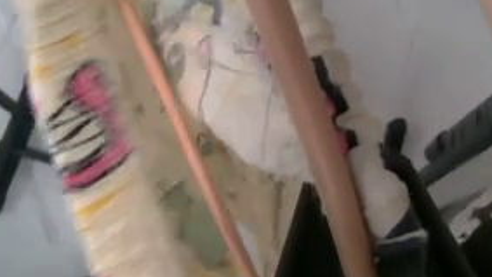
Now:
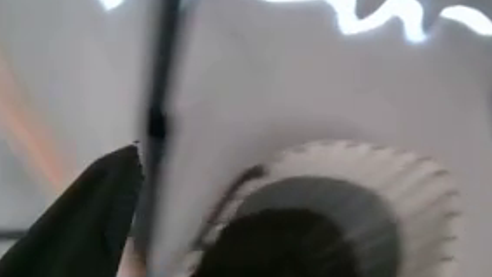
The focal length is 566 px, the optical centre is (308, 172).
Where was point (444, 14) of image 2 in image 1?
out of view
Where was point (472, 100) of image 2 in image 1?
out of view
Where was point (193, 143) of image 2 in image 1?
[456, 107]
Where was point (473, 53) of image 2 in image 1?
out of view
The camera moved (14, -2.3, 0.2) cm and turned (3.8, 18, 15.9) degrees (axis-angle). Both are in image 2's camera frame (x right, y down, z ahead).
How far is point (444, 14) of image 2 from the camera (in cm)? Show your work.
Same point in image 1: out of view, so can't triangulate
Estimated depth ~ 149.4 cm
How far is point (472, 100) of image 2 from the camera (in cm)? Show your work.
Same point in image 1: out of view, so can't triangulate
Estimated depth ~ 146.7 cm
